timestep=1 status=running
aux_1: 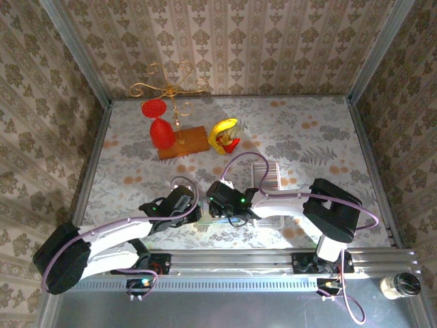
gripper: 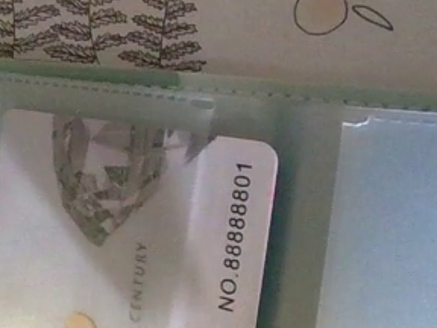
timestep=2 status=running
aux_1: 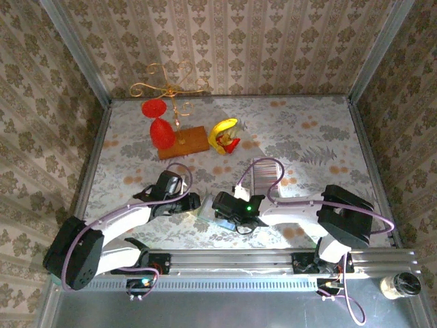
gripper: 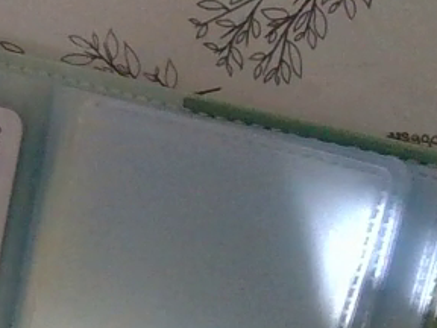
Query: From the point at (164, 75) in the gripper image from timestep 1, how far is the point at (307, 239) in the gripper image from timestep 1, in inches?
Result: approx. 1.5 inches
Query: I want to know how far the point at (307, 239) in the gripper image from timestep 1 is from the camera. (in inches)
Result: approx. 3.7 inches
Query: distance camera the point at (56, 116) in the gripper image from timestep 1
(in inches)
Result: approx. 4.2 inches
